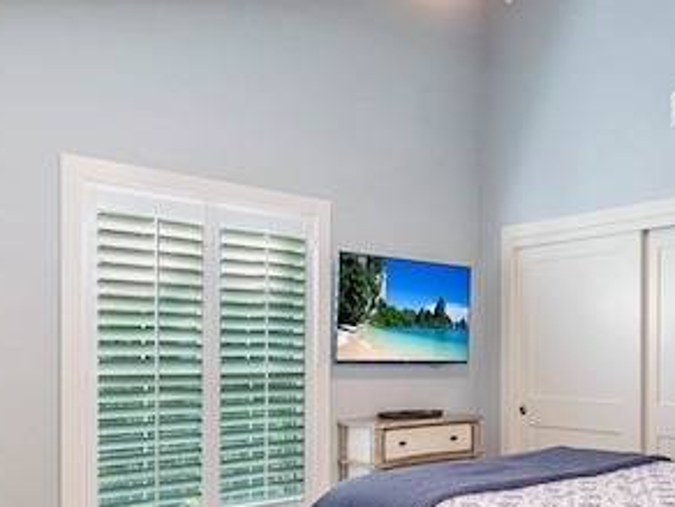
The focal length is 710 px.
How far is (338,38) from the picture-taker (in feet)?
14.4

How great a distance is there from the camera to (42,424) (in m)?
3.13

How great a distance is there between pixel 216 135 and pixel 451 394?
2.19 m

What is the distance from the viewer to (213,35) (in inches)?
153

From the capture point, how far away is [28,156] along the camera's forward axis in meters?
3.26

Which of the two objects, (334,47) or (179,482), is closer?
(179,482)

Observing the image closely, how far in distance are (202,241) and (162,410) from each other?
88 centimetres

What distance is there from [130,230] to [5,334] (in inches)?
29.5

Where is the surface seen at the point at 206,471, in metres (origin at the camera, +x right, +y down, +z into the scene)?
(-0.68, 1.14, 3.59)

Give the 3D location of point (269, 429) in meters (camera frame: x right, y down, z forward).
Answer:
(-0.38, 0.98, 3.85)

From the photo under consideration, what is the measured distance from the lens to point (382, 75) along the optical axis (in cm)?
456

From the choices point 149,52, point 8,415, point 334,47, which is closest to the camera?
point 8,415

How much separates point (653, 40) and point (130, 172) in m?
2.88

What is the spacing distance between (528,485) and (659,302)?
2.07 meters

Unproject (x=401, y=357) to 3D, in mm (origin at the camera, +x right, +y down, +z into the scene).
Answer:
(398, 658, 4335)

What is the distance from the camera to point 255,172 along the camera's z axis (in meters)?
3.94

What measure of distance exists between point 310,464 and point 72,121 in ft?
6.98

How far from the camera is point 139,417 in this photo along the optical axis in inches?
134

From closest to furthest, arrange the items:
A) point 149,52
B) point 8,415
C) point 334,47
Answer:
point 8,415
point 149,52
point 334,47

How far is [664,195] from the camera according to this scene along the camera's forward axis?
12.7ft

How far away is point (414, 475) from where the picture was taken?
2365 millimetres

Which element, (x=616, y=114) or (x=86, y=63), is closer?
(x=86, y=63)
